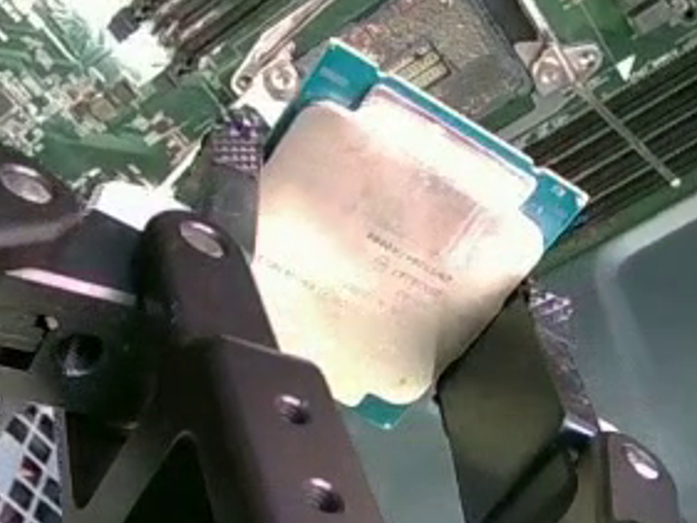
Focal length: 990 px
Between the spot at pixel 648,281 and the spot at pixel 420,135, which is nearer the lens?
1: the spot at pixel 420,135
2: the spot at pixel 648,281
1: the spot at pixel 420,135
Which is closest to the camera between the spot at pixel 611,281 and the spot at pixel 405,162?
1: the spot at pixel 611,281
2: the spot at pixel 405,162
2: the spot at pixel 405,162
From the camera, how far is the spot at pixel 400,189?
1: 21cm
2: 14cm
2: 14cm
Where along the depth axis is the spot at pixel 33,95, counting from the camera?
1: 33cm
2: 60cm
1: 33cm
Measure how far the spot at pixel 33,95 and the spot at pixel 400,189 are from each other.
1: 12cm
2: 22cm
2: 22cm
